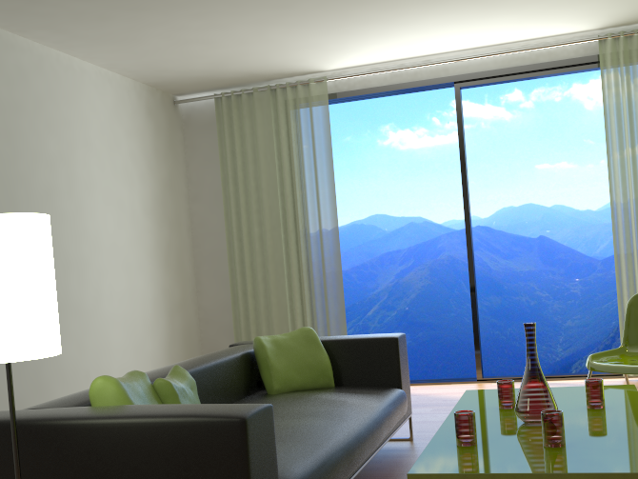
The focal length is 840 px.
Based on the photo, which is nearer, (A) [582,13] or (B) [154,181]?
(A) [582,13]

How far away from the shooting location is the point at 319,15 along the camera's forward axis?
548 centimetres

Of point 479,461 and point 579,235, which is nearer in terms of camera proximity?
point 479,461

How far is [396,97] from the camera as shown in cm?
1313

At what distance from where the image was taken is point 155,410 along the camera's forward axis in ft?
8.41

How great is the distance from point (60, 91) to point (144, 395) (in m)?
3.28

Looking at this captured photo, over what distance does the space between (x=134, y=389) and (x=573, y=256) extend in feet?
34.5

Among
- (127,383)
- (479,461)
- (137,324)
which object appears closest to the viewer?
(479,461)

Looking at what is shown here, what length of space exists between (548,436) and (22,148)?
3.74 m

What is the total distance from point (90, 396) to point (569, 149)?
10871 millimetres

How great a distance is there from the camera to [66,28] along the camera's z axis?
5.27 meters

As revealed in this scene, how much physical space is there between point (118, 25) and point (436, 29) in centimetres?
220

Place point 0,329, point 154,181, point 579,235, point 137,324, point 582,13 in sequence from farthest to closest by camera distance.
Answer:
point 579,235
point 154,181
point 137,324
point 582,13
point 0,329

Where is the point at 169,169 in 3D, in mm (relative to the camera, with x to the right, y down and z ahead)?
(-1272, -599, 7223)

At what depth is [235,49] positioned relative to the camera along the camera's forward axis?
20.1 ft

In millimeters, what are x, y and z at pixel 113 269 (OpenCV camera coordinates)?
(-1506, 217, 6163)

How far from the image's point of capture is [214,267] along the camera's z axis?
24.5ft

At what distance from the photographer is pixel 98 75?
20.4 feet

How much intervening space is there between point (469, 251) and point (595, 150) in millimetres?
6394

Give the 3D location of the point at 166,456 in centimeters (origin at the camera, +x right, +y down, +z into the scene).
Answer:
(-45, 64, 247)

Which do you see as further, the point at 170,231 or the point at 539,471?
the point at 170,231

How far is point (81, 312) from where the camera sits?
569 cm

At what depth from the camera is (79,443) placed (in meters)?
2.55
